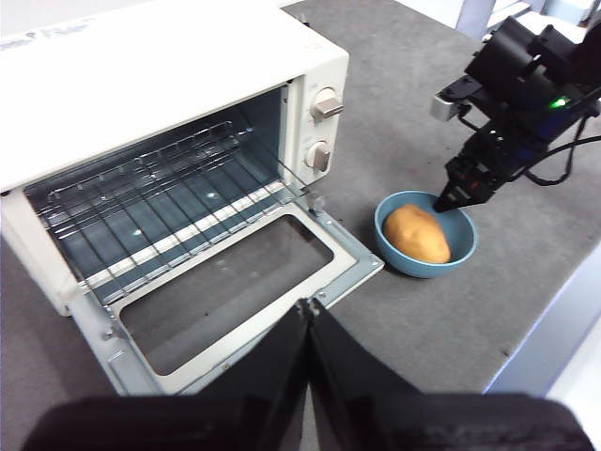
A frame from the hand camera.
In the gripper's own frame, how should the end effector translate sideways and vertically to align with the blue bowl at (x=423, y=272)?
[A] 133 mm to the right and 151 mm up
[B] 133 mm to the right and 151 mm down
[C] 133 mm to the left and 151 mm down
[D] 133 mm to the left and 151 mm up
[B] 133 mm to the right and 151 mm down
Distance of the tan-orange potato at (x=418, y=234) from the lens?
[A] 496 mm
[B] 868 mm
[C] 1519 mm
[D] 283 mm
[A] 496 mm
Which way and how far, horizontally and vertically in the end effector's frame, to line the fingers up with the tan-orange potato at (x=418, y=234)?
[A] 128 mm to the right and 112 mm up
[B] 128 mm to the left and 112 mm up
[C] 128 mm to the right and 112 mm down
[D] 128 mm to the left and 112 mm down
[C] 128 mm to the right and 112 mm down
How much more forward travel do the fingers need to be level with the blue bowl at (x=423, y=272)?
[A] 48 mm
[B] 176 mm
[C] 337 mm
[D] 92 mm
[C] 337 mm
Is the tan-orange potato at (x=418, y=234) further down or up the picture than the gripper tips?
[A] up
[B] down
[A] up
